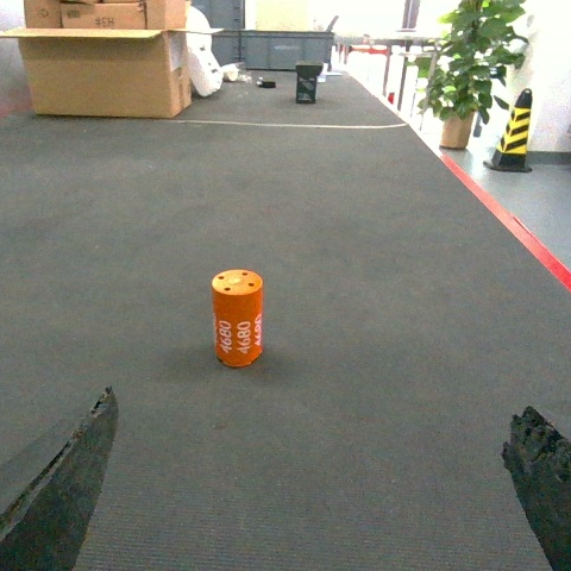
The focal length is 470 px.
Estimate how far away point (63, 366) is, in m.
0.447
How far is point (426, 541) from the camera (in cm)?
30.2
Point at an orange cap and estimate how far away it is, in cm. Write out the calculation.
Pixel: (239, 317)
Edge pixels: (237, 269), (237, 366)
Size in the image = 366 - 269 = 97 px
Real size ≈ 9.1 cm
Distance from the camera = focal length × real size / size in the image = 470 × 9.1 / 97 = 44.1 cm
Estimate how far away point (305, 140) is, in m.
1.256
